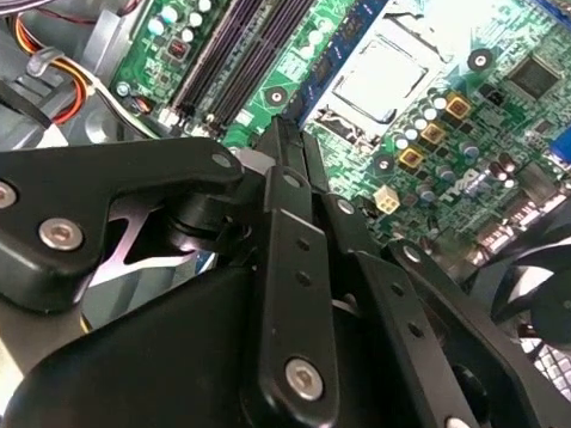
1. Tell me the distance from the viewpoint to the spot at pixel (x=292, y=170). Report lengths in millimetres.
132 mm
2. whats closer to the camera the spot at pixel (x=480, y=273) or the spot at pixel (x=129, y=260)
the spot at pixel (x=129, y=260)
3. What's the distance between the spot at pixel (x=197, y=179) and the spot at pixel (x=129, y=260) in millimetres?
24 mm
4. I want to know how far the spot at pixel (x=244, y=173) is from the camera. Report lengths in millimetres.
128 mm
5. Compared with the spot at pixel (x=197, y=179), is the spot at pixel (x=75, y=110) farther from the camera?
yes
